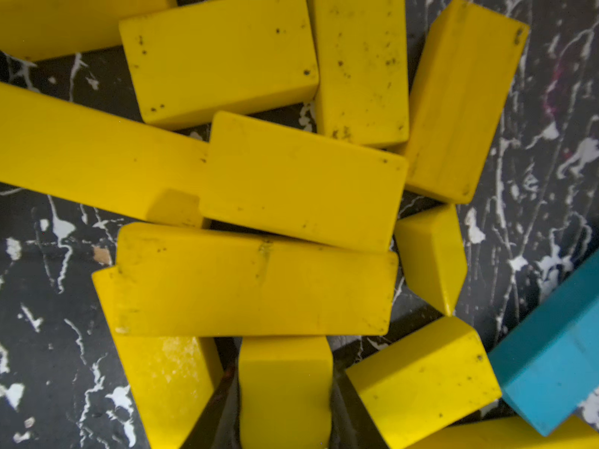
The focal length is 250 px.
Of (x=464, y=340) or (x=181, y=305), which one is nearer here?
(x=181, y=305)

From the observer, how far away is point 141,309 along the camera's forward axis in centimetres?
7.3

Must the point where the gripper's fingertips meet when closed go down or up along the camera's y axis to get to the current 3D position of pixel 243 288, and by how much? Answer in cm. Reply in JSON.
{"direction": "up", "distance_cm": 3.3}

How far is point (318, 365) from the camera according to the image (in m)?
0.076

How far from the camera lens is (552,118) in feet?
0.359

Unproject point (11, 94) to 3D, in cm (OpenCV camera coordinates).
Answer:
(-9.0, -3.8, 7.4)

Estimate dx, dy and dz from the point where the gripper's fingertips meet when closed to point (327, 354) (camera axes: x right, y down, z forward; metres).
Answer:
(0.013, -0.014, -0.016)

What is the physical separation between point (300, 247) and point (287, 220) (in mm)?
10

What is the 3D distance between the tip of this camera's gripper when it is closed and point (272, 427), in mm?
20

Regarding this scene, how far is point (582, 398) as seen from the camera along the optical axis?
106 mm

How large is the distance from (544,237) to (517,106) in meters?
0.053

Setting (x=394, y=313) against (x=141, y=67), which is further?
(x=394, y=313)

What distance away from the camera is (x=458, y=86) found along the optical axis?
0.090 meters

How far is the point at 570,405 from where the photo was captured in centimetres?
10.5

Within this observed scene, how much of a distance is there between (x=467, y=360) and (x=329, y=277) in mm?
65

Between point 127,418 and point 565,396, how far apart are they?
0.590 feet

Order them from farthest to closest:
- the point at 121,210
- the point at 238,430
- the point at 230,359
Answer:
1. the point at 230,359
2. the point at 121,210
3. the point at 238,430

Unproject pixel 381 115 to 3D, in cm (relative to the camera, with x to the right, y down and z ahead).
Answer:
(2.7, -3.5, 8.8)

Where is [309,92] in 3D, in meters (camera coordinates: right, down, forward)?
(0.003, -0.044, 0.090)

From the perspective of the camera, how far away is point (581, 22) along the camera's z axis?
0.107m

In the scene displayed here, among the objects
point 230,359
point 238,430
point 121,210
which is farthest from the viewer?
point 230,359

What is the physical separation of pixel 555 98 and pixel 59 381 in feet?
0.761

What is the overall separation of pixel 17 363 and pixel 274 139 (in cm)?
13.5

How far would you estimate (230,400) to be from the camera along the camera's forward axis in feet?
0.227

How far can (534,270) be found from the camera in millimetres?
115

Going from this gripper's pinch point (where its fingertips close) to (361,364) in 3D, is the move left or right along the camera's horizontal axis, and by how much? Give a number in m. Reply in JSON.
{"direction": "right", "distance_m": 0.030}
